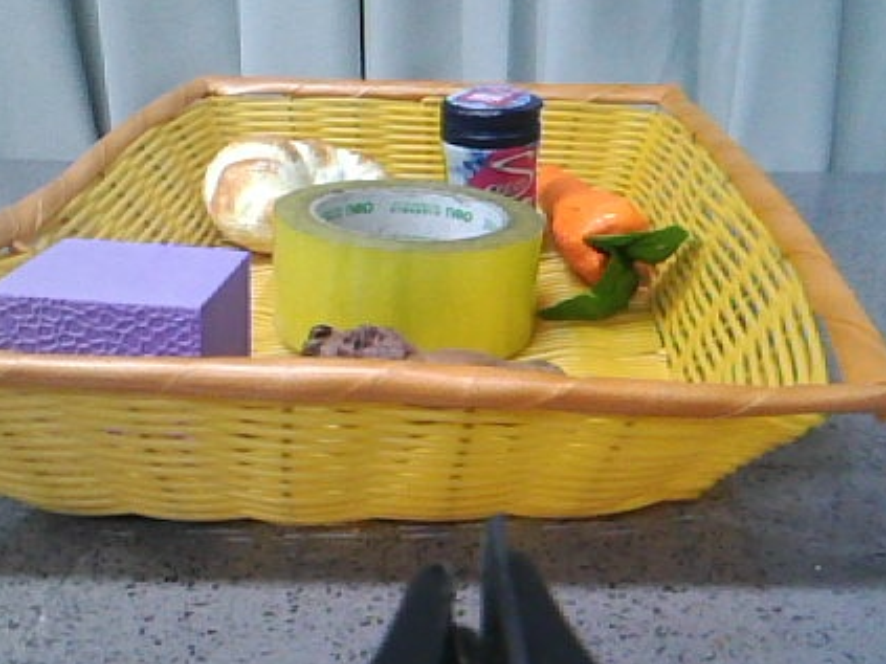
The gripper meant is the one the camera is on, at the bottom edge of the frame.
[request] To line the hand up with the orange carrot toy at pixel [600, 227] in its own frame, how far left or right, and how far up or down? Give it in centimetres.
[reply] The sideways and vertical offset from the gripper's axis to the orange carrot toy at pixel [600, 227] is 5.9 centimetres right and 3.7 centimetres down.
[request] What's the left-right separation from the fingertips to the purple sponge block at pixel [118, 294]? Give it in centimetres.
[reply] Around 9.8 centimetres left.
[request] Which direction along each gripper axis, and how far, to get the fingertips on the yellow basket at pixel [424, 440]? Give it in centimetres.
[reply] Using the gripper's own axes, the move from the fingertips to the yellow basket at pixel [424, 440] is 1.2 centimetres left, 4.2 centimetres down and 14.1 centimetres forward.
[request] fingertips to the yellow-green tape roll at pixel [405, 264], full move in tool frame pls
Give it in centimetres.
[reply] The gripper should go 2.4 centimetres left, 2.9 centimetres down and 26.5 centimetres forward.
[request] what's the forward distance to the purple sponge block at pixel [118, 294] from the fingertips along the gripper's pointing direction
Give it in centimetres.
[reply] 17.6 centimetres more.
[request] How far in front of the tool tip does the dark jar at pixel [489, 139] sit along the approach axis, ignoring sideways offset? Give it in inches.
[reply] About 15.1 inches along the axis.
